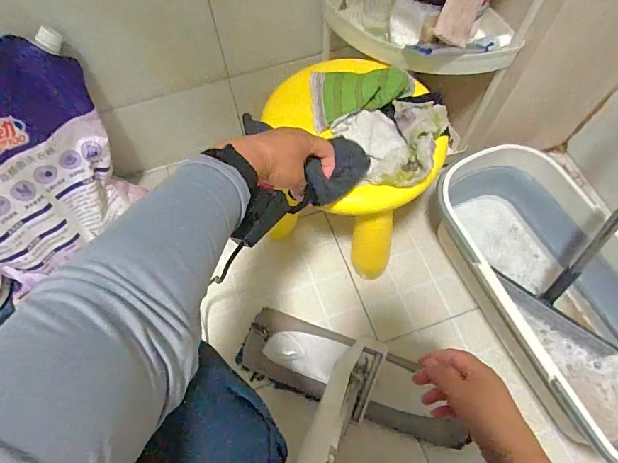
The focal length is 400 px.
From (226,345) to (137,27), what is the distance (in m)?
0.576

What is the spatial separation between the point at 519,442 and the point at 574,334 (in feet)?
1.452

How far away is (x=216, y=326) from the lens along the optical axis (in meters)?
0.754

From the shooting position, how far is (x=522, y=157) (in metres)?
0.749

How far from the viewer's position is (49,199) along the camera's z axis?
0.707 metres

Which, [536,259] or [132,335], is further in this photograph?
[536,259]

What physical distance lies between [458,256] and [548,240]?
0.170 meters

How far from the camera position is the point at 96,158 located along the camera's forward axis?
0.716 m

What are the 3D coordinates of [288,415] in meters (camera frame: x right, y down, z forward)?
(-0.036, 0.315, 0.680)

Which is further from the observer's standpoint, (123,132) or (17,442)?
(123,132)

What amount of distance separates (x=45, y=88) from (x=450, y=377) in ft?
2.276

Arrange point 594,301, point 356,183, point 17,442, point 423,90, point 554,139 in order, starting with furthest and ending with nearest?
point 554,139 > point 594,301 > point 423,90 > point 356,183 > point 17,442

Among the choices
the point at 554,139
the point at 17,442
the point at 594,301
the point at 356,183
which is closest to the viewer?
the point at 17,442

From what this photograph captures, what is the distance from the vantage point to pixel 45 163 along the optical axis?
0.678 m

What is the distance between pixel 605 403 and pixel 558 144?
543mm

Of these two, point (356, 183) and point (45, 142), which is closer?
point (356, 183)

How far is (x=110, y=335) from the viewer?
212 millimetres

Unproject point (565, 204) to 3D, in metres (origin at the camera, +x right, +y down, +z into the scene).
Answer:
(0.469, -0.050, 0.725)

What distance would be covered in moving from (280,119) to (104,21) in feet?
1.087

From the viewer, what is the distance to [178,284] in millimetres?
282

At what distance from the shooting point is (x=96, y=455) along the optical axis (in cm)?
16.9

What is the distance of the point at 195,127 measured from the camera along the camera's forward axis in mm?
814

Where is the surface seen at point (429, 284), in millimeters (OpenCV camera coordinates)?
(241, 107, 796)
